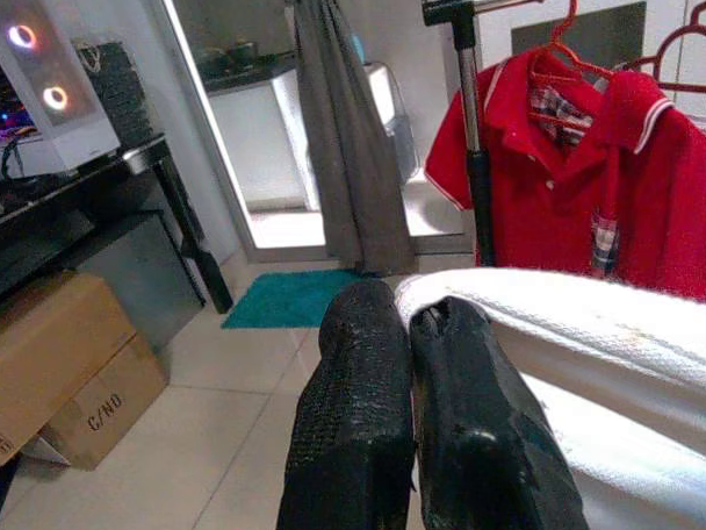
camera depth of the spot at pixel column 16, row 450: 1.138 meters.
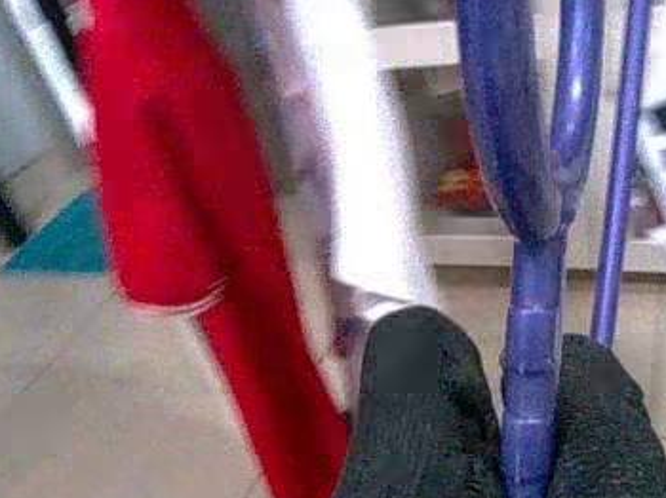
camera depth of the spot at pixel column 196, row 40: 0.516 meters.
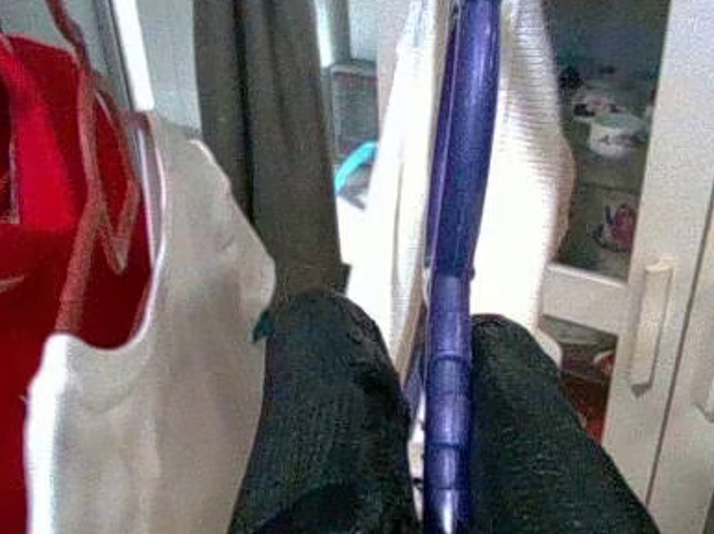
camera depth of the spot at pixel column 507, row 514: 0.064 meters.
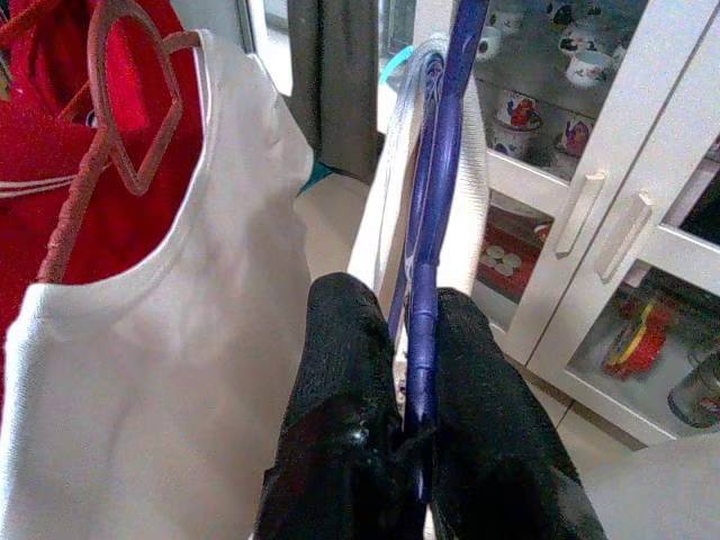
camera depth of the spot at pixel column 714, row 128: 0.504 meters.
